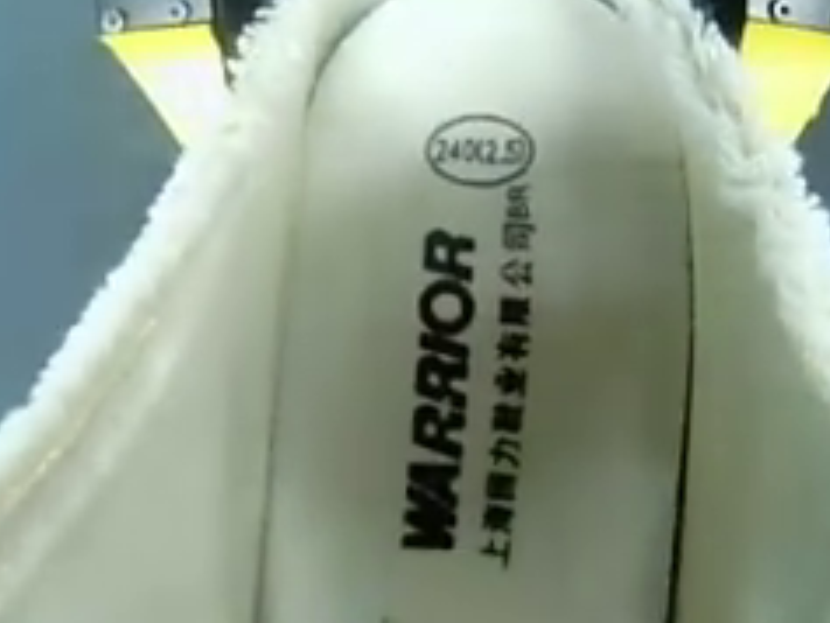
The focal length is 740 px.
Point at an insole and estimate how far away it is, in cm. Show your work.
Location: (485, 362)
Opposite edges: (274, 426), (676, 456)
Span in pixels = √((676 − 274)² + (456 − 426)²) = 403 px
Physical span ≈ 6.5 cm
Depth = focal length × physical span / span in pixels = 740 × 6.5 / 403 = 11.9 cm
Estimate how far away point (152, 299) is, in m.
0.085
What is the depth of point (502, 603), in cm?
11.4
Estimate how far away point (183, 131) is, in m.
0.115
